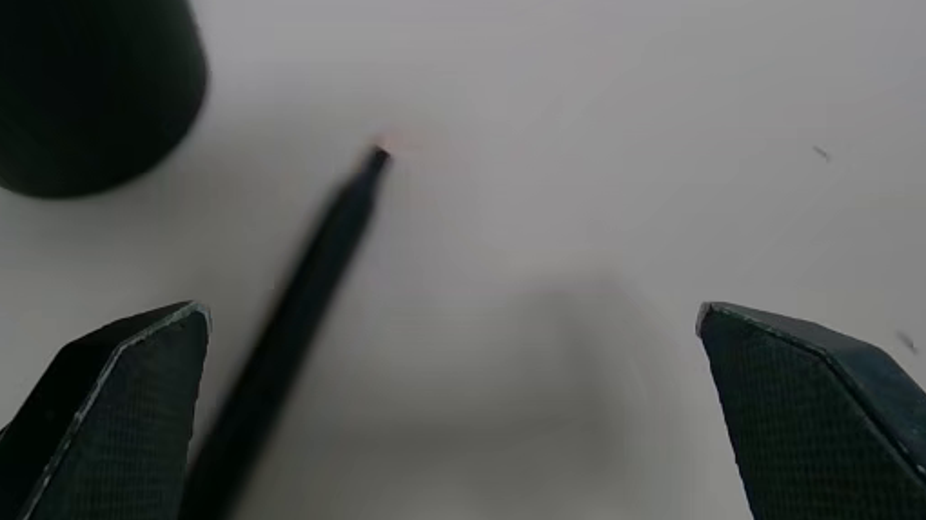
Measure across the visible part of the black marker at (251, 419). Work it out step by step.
Real size ≈ 1.0 cm
Endpoints: (223, 406), (271, 429)
Size in pixels = √((271 − 223)² + (429 − 406)²) = 53 px
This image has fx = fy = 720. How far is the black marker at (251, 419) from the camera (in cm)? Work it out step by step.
Distance = focal length × real size ÷ size in pixels = 720 × 1.0 ÷ 53 = 13.6 cm
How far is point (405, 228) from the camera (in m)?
0.153
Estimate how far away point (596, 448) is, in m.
0.123
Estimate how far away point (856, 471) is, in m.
0.068
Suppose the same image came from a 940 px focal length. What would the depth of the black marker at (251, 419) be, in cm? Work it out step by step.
Distance = focal length × real size ÷ size in pixels = 940 × 1.0 ÷ 53 = 17.7 cm
